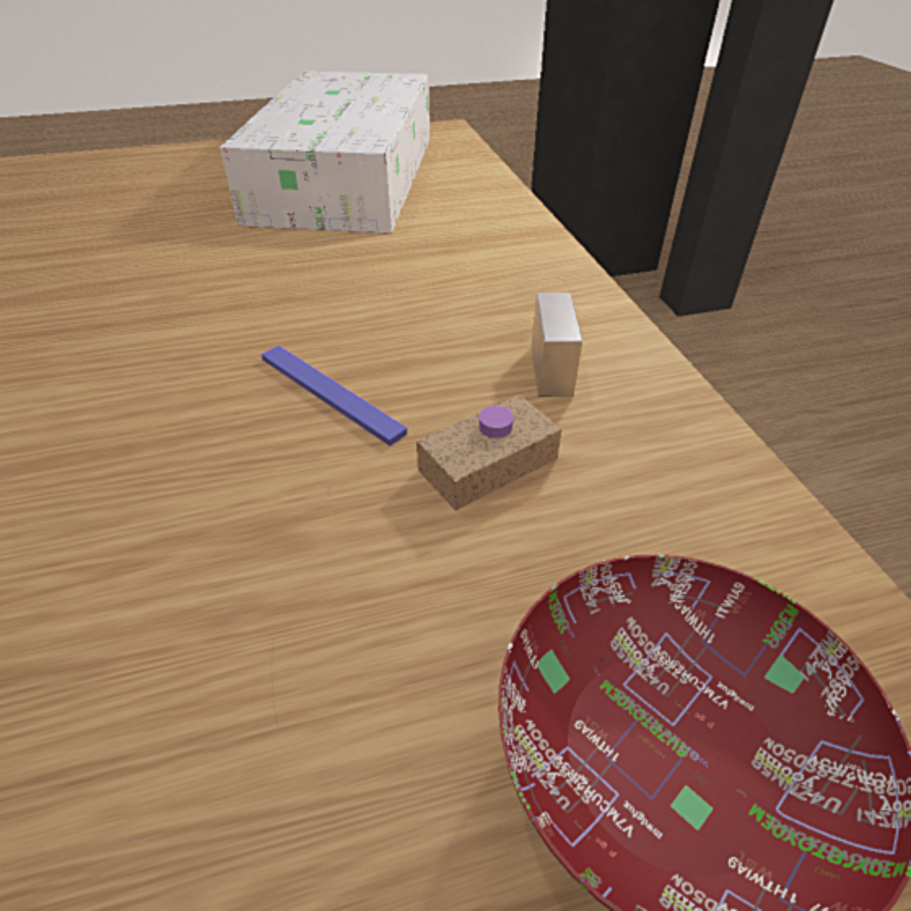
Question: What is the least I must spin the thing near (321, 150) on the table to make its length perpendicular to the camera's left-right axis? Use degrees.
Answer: 6

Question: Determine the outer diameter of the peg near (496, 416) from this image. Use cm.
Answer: 1.9

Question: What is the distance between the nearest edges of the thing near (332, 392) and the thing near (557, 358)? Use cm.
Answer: 8.8

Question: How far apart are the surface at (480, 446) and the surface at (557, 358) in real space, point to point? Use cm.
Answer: 8.6

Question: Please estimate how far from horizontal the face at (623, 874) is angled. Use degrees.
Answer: 39

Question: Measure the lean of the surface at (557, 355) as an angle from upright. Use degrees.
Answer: 0

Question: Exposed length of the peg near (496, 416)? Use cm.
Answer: 0.8

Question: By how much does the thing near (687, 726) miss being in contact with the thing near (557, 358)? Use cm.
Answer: 15.5

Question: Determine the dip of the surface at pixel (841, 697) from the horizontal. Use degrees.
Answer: 57

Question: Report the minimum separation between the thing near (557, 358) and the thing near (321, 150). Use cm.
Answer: 21.2

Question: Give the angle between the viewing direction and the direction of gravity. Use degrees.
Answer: 47

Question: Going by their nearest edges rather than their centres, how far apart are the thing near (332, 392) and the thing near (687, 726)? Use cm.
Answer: 15.0

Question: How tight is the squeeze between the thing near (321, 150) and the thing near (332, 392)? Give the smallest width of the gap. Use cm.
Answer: 19.3

